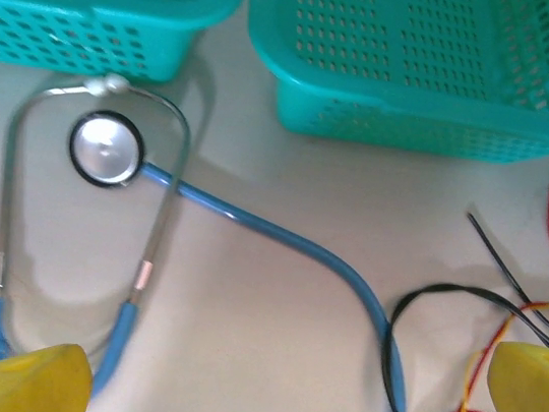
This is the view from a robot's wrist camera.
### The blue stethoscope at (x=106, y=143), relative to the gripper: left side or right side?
Left, no doubt.

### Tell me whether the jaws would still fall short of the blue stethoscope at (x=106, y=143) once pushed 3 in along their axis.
Yes.

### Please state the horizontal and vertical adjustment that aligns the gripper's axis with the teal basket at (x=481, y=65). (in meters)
Shift 0.169 m to the right and 0.040 m up.

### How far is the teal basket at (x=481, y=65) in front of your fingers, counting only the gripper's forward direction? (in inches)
11.7 in forward.

